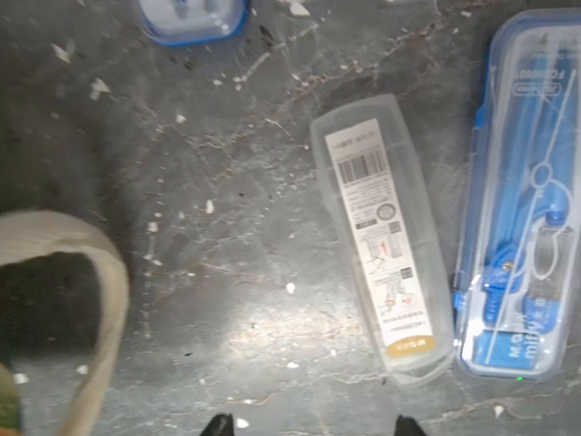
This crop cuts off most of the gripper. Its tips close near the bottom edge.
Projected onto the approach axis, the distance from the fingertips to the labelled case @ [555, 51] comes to 10.0 cm.
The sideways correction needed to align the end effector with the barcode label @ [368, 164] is 2.2 cm right.
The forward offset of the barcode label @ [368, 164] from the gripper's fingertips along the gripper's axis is 10.4 cm.
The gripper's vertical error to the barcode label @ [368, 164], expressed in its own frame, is 4.2 cm up.
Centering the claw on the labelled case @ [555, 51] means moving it 9.8 cm right and 8.8 cm up.
